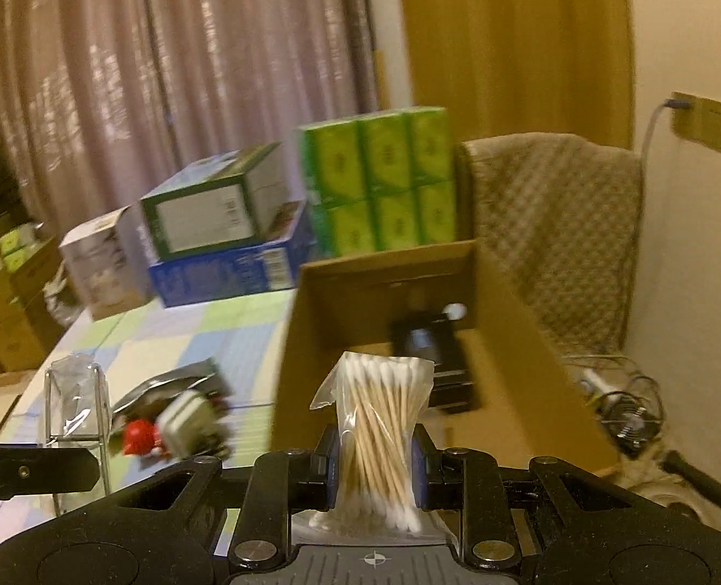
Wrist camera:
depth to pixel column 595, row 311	84.8 centimeters
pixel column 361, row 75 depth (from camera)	138.8 centimeters
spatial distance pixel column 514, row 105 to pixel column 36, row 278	155.1 centimeters
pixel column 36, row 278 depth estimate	112.2 centimeters
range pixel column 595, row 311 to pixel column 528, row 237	26.9 centimeters
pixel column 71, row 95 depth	133.3 centimeters
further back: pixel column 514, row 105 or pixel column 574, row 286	pixel column 574, row 286
